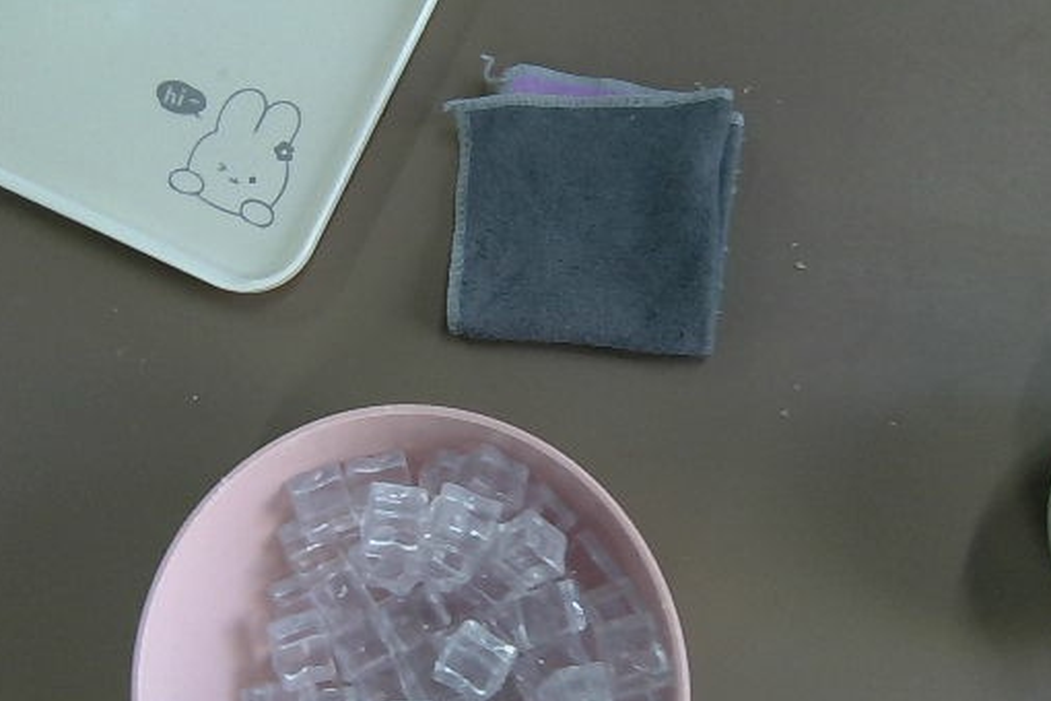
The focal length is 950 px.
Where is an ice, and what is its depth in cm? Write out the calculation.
Location: (475, 662)
Endpoints: (443, 644), (506, 676)
Apparent span = sqrt((506 - 443)^2 + (676 - 644)^2) = 71 px
Physical span ≈ 2.7 cm
Depth = focal length * physical span / apparent span = 950 * 2.7 / 71 = 36.1 cm
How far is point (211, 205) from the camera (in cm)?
47.0
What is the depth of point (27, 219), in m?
0.48
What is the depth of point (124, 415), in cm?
46.3
